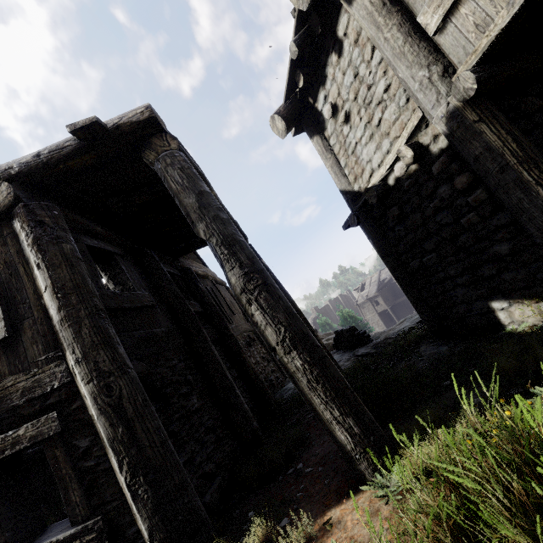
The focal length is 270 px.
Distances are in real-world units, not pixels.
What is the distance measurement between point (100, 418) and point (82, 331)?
37.8 inches

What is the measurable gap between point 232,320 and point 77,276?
6994 millimetres

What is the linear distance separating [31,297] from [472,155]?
572 centimetres

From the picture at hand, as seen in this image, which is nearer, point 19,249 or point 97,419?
point 97,419

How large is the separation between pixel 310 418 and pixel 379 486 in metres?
2.83

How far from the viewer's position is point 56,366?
3.06 meters

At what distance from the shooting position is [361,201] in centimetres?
560

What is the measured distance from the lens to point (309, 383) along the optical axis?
2.56 meters

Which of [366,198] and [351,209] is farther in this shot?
[351,209]

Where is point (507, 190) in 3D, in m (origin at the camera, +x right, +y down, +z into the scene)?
(2.72, -0.93, 3.12)

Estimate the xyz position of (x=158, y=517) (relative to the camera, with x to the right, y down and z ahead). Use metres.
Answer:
(-1.06, 2.31, 2.54)

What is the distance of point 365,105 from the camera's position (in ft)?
15.5

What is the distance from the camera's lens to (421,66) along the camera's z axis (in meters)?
3.50

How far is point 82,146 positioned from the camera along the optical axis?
3.67 m

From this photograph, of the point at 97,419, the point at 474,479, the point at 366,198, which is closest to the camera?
the point at 474,479

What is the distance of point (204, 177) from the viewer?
454cm

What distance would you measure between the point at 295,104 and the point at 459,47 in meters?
3.61

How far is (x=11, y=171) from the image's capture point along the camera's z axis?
3.71 meters

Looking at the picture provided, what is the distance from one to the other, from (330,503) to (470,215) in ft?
12.6

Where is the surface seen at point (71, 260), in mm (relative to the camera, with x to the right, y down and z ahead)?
(-2553, -135, 3469)

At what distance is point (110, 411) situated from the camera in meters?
2.81

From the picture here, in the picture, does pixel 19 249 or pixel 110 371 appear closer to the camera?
pixel 110 371

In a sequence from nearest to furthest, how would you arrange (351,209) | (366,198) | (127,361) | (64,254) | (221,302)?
1. (127,361)
2. (64,254)
3. (366,198)
4. (351,209)
5. (221,302)
